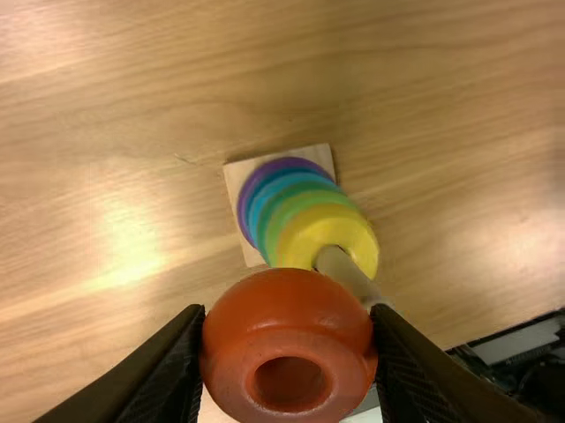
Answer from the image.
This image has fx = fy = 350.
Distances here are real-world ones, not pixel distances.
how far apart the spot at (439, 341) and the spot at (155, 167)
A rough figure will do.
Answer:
I'd say 32 cm.
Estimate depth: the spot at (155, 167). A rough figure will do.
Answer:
27 cm.
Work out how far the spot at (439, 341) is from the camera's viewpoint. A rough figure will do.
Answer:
I'd say 35 cm.
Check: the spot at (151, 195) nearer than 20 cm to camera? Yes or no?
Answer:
No.
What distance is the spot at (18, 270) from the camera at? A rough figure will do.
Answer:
27 cm, roughly.
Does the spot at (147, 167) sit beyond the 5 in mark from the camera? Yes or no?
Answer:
Yes.
